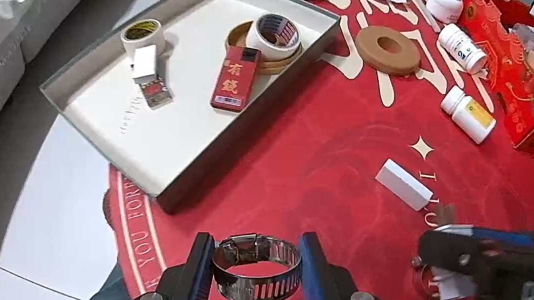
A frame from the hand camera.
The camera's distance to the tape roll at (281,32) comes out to 32 cm.
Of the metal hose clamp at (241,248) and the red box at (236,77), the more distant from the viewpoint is the red box.
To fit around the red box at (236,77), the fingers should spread 3 cm.
